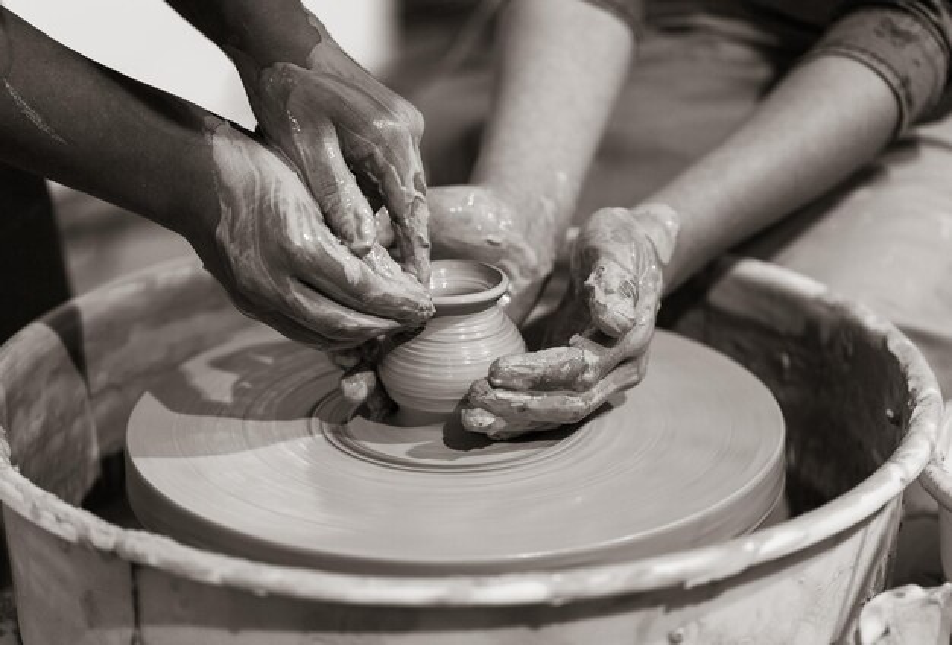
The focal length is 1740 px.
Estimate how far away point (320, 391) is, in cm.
88.8
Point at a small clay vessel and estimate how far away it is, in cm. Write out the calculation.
Location: (452, 339)
Endpoints: (408, 411), (496, 268)
Apparent span = √((496 - 408)² + (411 - 268)²) = 168 px
Real span ≈ 8.0 cm
Depth = focal length × real span / apparent span = 1740 × 8.0 / 168 = 82.9 cm
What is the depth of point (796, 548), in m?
0.70
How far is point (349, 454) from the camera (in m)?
0.82
